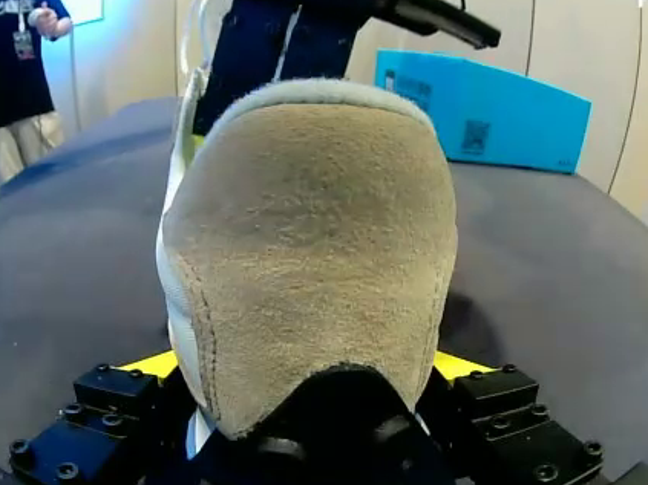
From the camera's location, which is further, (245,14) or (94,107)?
(94,107)

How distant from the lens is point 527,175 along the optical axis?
40.5 centimetres

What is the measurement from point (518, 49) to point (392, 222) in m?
2.147

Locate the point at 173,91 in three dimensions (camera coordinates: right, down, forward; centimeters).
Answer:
(-94.2, -95.9, 171.9)

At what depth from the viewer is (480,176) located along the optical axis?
0.367 meters

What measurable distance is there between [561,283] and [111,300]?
31.1 centimetres

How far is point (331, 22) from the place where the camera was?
3.31 inches

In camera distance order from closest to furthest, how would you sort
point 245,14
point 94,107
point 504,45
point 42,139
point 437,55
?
1. point 245,14
2. point 437,55
3. point 42,139
4. point 504,45
5. point 94,107

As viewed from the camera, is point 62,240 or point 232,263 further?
point 62,240

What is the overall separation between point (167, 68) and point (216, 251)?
82.04 inches

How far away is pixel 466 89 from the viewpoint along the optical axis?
35.0 centimetres

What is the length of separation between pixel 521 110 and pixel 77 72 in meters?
2.300

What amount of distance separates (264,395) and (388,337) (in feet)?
0.102

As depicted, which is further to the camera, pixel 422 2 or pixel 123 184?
pixel 123 184

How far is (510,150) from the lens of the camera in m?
0.407

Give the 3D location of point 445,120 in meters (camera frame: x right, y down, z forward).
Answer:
(0.166, -0.165, 0.395)

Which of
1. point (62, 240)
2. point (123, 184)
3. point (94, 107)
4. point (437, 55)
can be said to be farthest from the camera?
point (94, 107)

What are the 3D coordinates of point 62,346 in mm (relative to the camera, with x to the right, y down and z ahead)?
(-138, 57, 123)

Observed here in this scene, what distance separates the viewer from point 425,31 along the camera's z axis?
3.94 inches

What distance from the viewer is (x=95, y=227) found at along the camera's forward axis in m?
0.218

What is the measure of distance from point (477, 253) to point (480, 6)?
6.373ft

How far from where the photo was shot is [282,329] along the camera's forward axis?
0.212 ft

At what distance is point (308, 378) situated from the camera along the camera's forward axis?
65 mm
